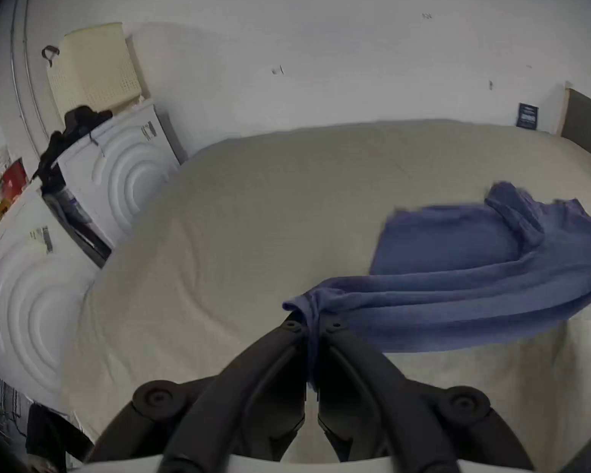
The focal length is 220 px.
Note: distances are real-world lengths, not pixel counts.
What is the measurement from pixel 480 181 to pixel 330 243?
0.41 metres

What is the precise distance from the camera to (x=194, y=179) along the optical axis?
673mm

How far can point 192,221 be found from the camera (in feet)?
1.63

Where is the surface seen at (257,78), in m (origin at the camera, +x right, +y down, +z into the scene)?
(-0.178, -0.678, 0.756)

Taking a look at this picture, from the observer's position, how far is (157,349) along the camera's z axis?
0.917 feet

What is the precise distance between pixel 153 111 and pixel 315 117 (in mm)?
781

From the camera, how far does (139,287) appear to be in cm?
38.1

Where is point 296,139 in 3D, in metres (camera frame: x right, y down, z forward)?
(0.001, -0.364, 0.755)

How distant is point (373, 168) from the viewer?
49.4 centimetres

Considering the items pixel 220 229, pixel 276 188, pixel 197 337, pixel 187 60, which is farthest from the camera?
pixel 187 60

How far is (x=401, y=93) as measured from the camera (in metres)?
0.70

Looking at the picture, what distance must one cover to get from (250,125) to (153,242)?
718mm

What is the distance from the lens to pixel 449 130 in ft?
2.01

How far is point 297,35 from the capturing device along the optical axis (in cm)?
60.2

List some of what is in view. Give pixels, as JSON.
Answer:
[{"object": "cloth", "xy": [461, 285]}]

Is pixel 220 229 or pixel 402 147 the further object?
pixel 402 147

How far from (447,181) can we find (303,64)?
726 millimetres

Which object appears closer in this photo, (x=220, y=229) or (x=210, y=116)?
(x=220, y=229)
